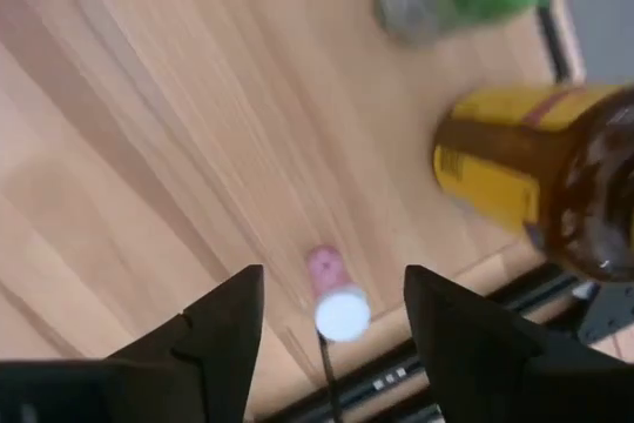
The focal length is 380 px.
Counting only the direction the gripper points, the small pink white-capped bottle seen at (x=336, y=302) is ahead of the jaw tips by 6.1 centimeters.
